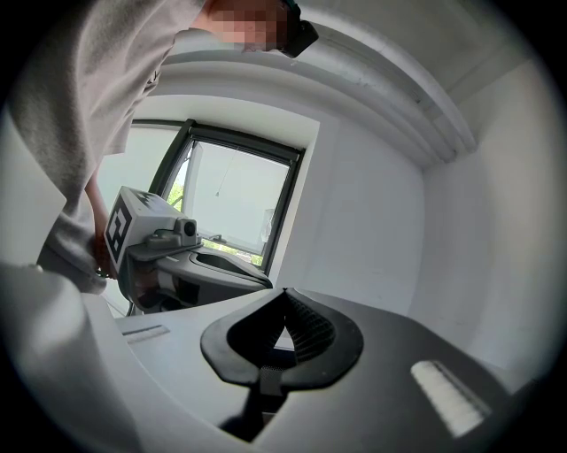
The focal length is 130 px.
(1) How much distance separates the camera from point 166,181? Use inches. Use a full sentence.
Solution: From the look of it, point 166,181 is 27.7 inches from the camera.
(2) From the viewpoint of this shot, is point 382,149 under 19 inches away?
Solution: No
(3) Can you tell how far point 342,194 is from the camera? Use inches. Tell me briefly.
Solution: From the lens, point 342,194 is about 23.3 inches away.
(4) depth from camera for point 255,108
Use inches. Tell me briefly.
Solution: The distance from the camera to point 255,108 is 22.6 inches.
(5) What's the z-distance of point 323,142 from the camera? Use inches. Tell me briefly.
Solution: Point 323,142 is at a depth of 23.0 inches.
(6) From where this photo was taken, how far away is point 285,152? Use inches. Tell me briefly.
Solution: The range from the camera to point 285,152 is 31.9 inches.
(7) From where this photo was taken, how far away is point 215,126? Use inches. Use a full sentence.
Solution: From the look of it, point 215,126 is 30.2 inches from the camera.
